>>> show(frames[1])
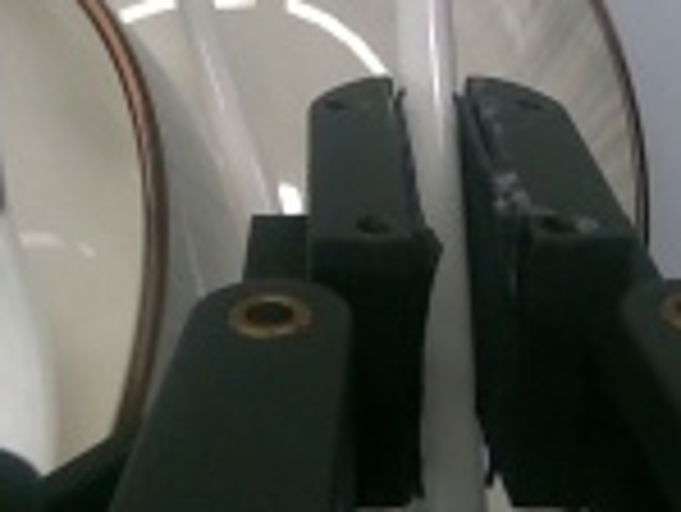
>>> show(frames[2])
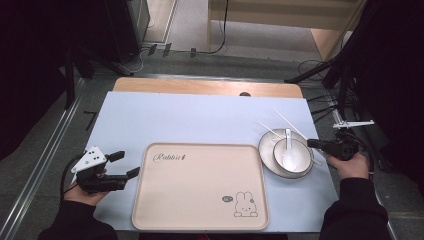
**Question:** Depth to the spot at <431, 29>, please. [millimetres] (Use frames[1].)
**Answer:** 110

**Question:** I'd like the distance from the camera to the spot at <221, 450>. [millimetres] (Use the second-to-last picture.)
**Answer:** 64

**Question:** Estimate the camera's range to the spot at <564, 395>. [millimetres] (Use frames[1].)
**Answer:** 84

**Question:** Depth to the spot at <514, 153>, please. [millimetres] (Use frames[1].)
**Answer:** 93

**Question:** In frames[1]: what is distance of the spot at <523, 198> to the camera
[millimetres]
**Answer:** 86

